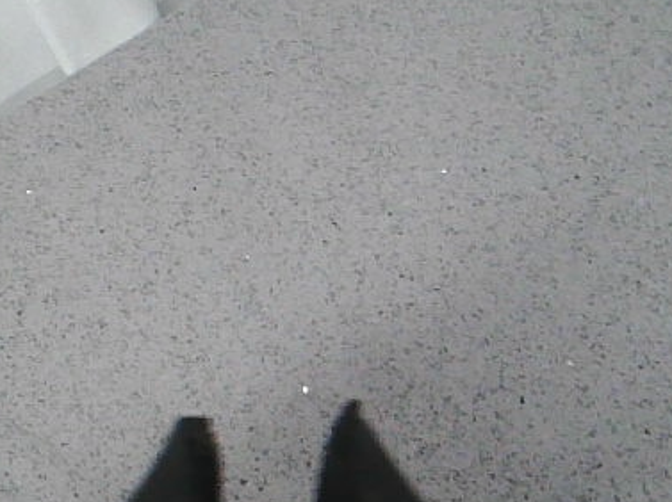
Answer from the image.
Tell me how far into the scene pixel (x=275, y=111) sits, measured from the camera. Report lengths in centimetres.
The camera is 50.3 centimetres from pixel (x=275, y=111).
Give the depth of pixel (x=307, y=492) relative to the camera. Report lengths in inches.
Its depth is about 15.9 inches.
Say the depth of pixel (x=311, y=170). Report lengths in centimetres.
Looks like 48.3 centimetres.
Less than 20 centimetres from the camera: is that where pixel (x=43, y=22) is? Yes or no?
No
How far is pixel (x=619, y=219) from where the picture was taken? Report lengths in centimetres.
The depth is 45.2 centimetres.
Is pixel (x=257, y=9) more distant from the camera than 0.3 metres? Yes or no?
Yes
